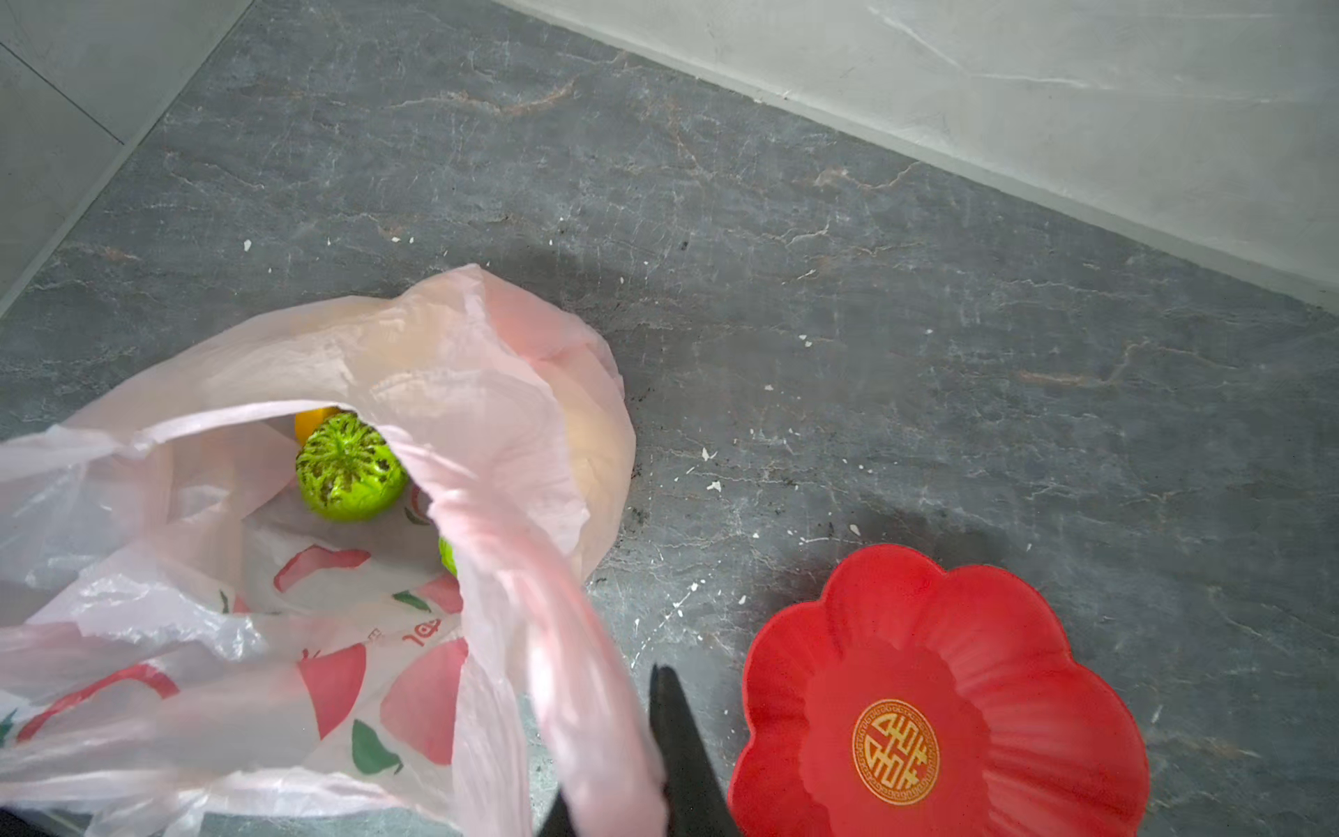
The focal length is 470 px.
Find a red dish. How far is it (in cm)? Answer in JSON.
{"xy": [927, 713], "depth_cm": 33.0}
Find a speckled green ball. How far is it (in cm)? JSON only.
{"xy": [351, 472], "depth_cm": 28.8}
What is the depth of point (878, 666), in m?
0.337
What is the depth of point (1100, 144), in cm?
41.1
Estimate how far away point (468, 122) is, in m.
0.450
